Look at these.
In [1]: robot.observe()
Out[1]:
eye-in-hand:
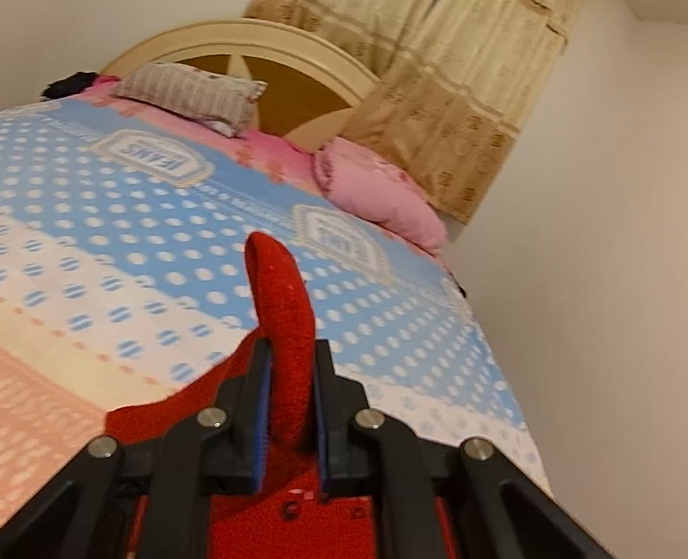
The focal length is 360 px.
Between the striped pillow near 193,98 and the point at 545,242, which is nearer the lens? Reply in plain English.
The striped pillow near 193,98, it seems.

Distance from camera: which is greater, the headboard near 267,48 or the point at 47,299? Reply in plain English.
Farther: the headboard near 267,48

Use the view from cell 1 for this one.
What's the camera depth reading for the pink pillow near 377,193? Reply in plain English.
Maybe 1.30 m.

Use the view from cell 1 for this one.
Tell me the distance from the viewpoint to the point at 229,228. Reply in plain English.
Roughly 0.73 m from the viewpoint.

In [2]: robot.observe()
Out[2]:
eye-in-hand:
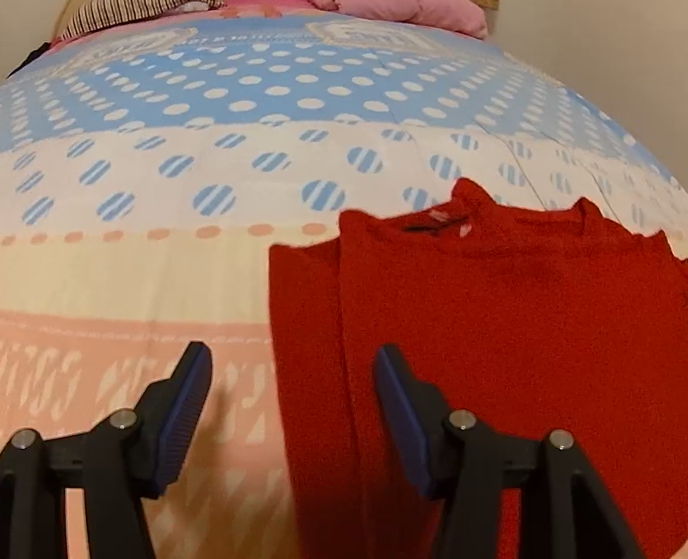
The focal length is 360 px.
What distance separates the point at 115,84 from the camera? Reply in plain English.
The point at 115,84 sits about 0.39 m away.

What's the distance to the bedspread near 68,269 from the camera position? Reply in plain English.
It's roughly 0.17 m from the lens.

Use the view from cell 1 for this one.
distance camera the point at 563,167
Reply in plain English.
The depth is 1.82 m.

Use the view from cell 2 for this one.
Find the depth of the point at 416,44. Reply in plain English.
It's roughly 0.66 m from the lens.

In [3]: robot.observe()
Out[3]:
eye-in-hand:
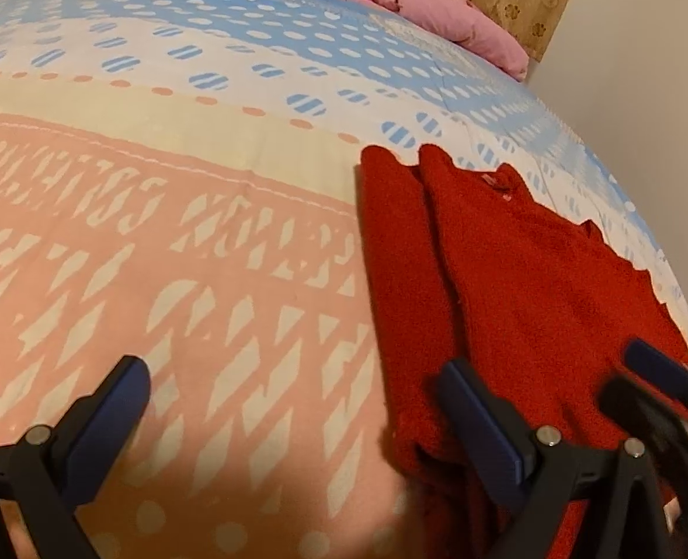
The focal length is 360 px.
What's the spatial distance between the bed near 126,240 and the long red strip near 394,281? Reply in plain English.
Around 0.11 m, point to point.

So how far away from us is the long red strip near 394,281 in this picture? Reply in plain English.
The depth is 0.15 m.

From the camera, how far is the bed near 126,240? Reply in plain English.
Approximately 0.12 m.

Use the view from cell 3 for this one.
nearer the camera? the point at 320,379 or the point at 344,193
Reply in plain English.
The point at 320,379, I think.

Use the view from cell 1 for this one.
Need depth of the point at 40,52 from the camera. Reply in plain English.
Close to 1.12 m.

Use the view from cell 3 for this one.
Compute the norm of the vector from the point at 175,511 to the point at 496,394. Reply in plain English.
Around 0.11 m, point to point.

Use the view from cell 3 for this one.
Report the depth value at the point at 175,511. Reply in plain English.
0.08 m.

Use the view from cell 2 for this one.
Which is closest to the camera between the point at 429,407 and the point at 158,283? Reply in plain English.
The point at 429,407 is nearer.

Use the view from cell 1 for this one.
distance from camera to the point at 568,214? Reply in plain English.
1.78 m.

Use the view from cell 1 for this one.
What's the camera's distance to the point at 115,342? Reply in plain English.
Close to 0.36 m.

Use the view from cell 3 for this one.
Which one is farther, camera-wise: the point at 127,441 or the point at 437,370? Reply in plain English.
Farther: the point at 437,370

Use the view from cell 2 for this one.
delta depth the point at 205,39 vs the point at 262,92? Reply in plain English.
0.19 m farther.

